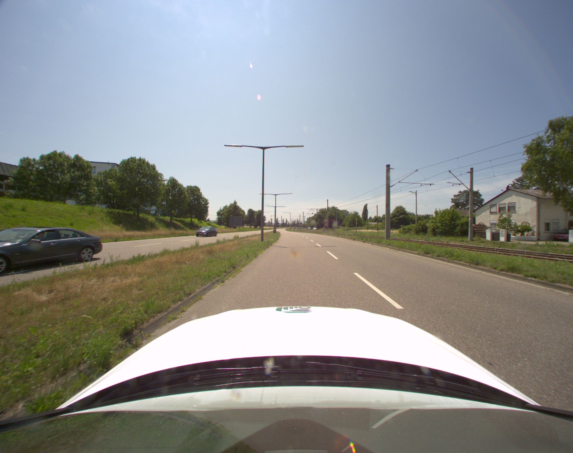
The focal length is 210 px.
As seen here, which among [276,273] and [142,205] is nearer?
[276,273]

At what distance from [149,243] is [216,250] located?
10.4 meters

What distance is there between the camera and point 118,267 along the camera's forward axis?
592 cm

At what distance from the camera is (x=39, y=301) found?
11.9 ft

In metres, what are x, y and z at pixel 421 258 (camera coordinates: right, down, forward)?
(5.75, 1.43, 9.44)

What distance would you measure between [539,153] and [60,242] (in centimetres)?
3412

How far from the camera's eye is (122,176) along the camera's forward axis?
35157 mm

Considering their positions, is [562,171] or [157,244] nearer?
[157,244]

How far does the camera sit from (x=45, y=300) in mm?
3625

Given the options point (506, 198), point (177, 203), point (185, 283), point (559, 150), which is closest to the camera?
point (185, 283)

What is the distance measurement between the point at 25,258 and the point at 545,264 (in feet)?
53.2

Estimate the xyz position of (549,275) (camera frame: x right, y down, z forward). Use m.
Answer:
(6.29, 1.22, 5.20)

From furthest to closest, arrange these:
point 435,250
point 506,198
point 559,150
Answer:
point 506,198 > point 559,150 > point 435,250

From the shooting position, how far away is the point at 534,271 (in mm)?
5461

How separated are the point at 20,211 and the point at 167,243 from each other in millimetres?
16873

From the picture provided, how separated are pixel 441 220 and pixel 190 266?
118ft

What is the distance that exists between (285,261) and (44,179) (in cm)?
4106

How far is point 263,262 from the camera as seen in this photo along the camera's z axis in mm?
8971

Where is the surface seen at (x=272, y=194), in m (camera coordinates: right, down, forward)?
(-4.11, -6.86, 48.02)

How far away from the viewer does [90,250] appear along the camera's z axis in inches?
368

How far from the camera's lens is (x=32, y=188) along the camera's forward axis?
30.2 metres

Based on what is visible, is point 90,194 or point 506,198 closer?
point 506,198

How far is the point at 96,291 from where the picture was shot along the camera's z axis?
13.3ft
